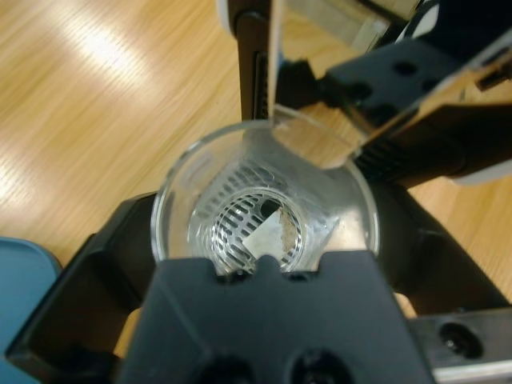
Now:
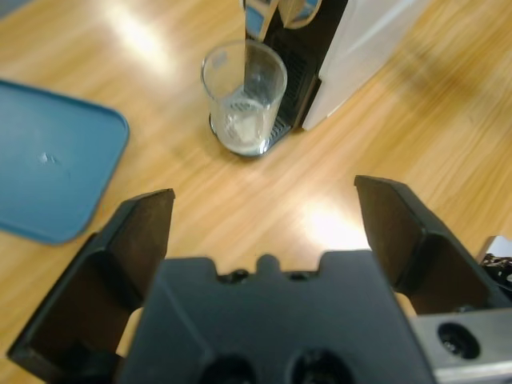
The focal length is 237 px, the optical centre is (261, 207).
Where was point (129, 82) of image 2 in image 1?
[48, 178]
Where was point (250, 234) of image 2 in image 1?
out of view
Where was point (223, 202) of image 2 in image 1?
hidden
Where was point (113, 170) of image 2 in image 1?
hidden
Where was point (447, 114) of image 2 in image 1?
out of view
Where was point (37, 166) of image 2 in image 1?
out of view
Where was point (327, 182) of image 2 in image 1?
hidden
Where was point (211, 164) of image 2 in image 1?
hidden
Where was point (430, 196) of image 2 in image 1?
out of view
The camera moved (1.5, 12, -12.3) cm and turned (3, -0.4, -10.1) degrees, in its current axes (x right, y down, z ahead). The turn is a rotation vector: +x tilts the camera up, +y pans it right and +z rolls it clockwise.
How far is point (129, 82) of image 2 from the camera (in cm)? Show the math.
In image 1: (48, 178)
Lens distortion: small
Without the rotation = (48, 178) rotated by (-3, 0.4, 10.1) degrees = (60, 154)
Parallax in y = 154 − 82 = 72 px
Pixels from centre = 154 − 207 = -53 px
Depth = (focal length × move down − pixels from centre × move ahead) ÷ parallax = (237 × 12 − (-53) × (-12.3)) ÷ 72 = (2844 − 651.9) ÷ 72 = 2192.1 ÷ 72 = 30.4 cm
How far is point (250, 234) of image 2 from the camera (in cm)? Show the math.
In image 1: out of view, so can't triangulate
Depth by eye ≈ 27.6 cm
